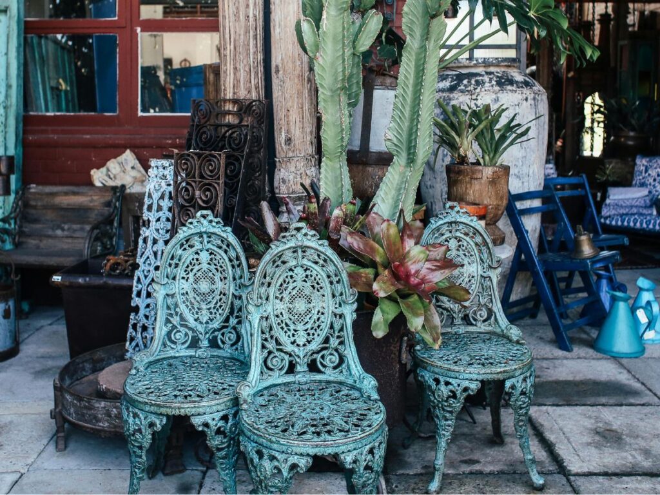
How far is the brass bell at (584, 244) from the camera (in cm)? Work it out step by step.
Opposite edges: (581, 225), (581, 259)
Physical span ~ 24.6 cm
Span in the image = 259 - 225 = 34 px
Focal length ~ 760 px
Distance from the camera = focal length * physical span / span in the image = 760 * 24.6 / 34 = 549.9 cm
